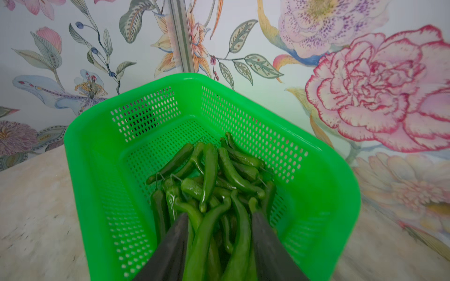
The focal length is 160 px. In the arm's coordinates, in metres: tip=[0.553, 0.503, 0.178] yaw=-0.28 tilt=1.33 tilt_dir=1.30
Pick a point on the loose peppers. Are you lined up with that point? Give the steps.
Loose peppers: pixel (209, 170)
Going straight down, the gripper lands at: (222, 262)
Offset right in the picture: about -0.016 m
Offset up in the picture: about 0.088 m
Picture right, in the arm's axes = (cos(yaw), sin(yaw)) = (cos(-0.28), sin(-0.28)) = (0.961, -0.276)
Picture up, in the arm's axes = (-sin(yaw), cos(yaw)) = (0.276, 0.961)
Move = offset right * picture right + offset up * picture up = -0.016 * (0.961, -0.276) + 0.088 * (0.276, 0.961) = (0.009, 0.089) m
New position = tip + move = (0.553, 0.503) + (0.009, 0.089) = (0.562, 0.592) m
Distance to move = sqrt(0.009^2 + 0.089^2) = 0.089 m
Lined up (within 0.02 m)? 0.089 >= 0.02, so no
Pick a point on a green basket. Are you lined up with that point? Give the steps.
Green basket: pixel (92, 170)
Going straight down, the gripper lands at: (222, 262)
Offset right in the picture: about -0.174 m
Offset up in the picture: about 0.090 m
Picture right, in the arm's axes = (cos(yaw), sin(yaw)) = (cos(-0.28), sin(-0.28)) = (0.961, -0.276)
Picture up, in the arm's axes = (-sin(yaw), cos(yaw)) = (0.276, 0.961)
Move = offset right * picture right + offset up * picture up = -0.174 * (0.961, -0.276) + 0.090 * (0.276, 0.961) = (-0.142, 0.135) m
New position = tip + move = (0.553, 0.503) + (-0.142, 0.135) = (0.411, 0.638) m
Distance to move = sqrt((-0.142)^2 + 0.135^2) = 0.196 m
Lined up (within 0.02 m)? 0.196 >= 0.02, so no
